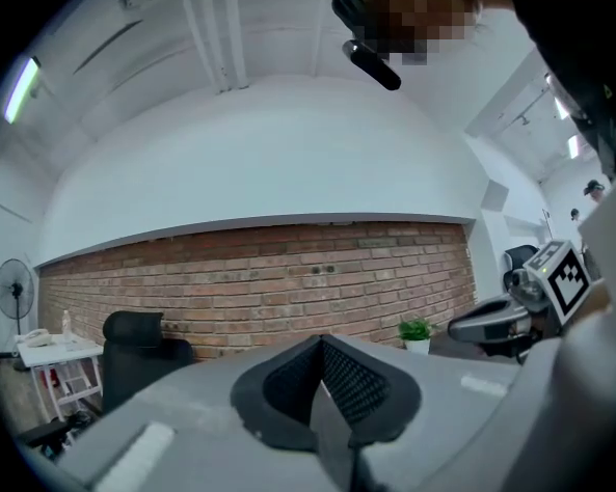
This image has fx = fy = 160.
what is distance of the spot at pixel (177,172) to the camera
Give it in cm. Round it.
around 64 centimeters
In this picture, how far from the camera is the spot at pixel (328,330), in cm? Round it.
around 63 centimeters
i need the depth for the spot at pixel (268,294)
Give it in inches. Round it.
around 26 inches
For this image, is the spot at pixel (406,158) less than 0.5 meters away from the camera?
nope
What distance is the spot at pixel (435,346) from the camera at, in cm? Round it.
around 53 centimeters
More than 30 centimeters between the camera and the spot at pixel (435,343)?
yep
